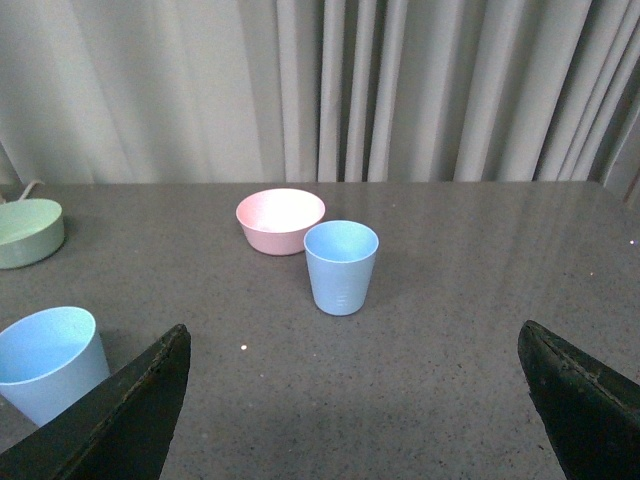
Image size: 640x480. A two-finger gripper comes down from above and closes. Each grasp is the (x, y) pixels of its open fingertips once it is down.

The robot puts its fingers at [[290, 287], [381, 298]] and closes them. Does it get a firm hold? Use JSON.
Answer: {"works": false, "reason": "slips"}

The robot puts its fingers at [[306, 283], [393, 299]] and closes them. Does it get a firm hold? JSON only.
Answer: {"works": false, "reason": "slips"}

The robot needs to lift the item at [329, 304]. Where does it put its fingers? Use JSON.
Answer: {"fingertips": [[299, 277], [381, 281]]}

